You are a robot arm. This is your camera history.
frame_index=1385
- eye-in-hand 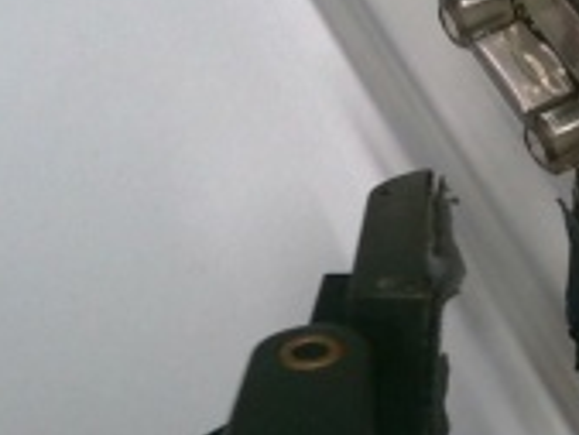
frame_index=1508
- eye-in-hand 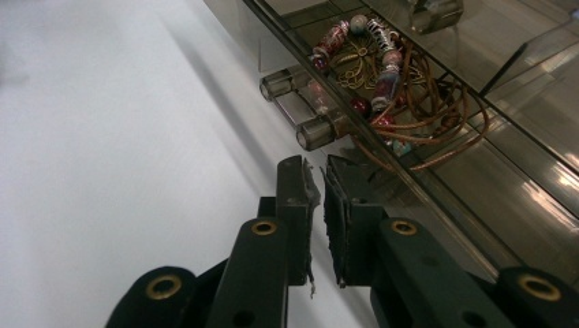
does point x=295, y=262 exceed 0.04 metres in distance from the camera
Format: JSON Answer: {"result": true}
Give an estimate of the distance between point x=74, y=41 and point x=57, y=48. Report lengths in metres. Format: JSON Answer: {"result_m": 0.01}
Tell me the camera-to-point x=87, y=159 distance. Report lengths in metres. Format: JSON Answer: {"result_m": 0.15}
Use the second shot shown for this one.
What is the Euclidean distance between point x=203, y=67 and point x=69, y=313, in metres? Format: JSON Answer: {"result_m": 0.15}
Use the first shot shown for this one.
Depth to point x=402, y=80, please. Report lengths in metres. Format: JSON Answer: {"result_m": 0.16}
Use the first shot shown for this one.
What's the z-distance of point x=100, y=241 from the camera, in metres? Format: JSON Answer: {"result_m": 0.15}
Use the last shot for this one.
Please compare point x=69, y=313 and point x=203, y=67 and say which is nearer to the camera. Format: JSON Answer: {"result": "point x=69, y=313"}
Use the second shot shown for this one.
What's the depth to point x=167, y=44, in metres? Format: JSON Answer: {"result_m": 0.20}
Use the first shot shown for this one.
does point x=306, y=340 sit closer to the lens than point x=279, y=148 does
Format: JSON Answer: {"result": true}
